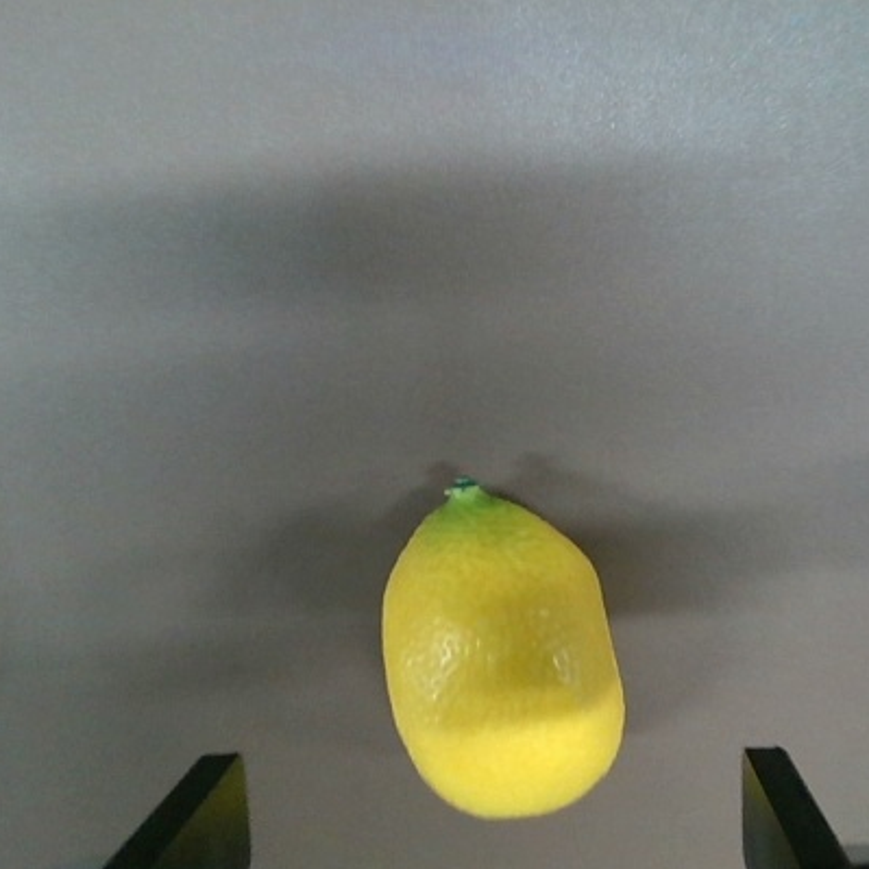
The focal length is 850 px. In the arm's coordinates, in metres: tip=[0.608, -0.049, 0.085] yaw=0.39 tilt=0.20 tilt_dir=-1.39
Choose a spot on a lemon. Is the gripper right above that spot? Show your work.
Lemon: pixel (502, 658)
Going straight down, the gripper lands at: (509, 668)
Offset right in the image ≈ -0.001 m
Offset up in the image ≈ 0.002 m
Image right, in the arm's axes = (cos(yaw), sin(yaw)) = (cos(0.39), sin(0.39)) = (0.925, 0.380)
Image up, in the arm's axes = (-sin(yaw), cos(yaw)) = (-0.380, 0.925)
Move = offset right × image right + offset up × image up = -0.001 × (0.925, 0.380) + 0.002 × (-0.380, 0.925) = (-0.002, 0.001) m
Target = tip + move = (0.608, -0.049) + (-0.002, 0.001) = (0.606, -0.048) m
Length of the move = √((-0.002)² + 0.001²) = 0.002 m
Lined up (within 0.02 m)? 0.002 < 0.02, so yes
